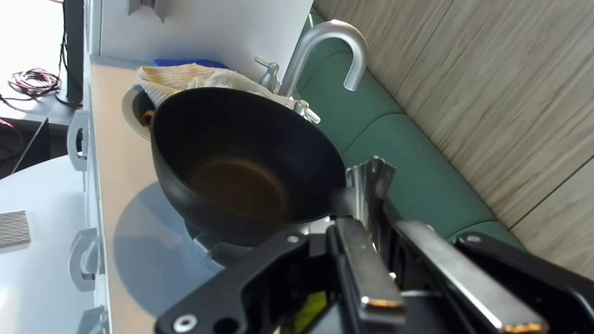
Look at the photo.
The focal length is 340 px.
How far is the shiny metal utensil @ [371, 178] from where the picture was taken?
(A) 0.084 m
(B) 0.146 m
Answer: B
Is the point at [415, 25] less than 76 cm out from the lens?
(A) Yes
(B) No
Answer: B
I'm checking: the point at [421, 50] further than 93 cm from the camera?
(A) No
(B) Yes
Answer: B
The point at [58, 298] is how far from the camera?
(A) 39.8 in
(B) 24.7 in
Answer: B
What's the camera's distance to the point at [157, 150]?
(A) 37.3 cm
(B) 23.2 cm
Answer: B
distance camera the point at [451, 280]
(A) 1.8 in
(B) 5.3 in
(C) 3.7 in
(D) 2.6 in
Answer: C
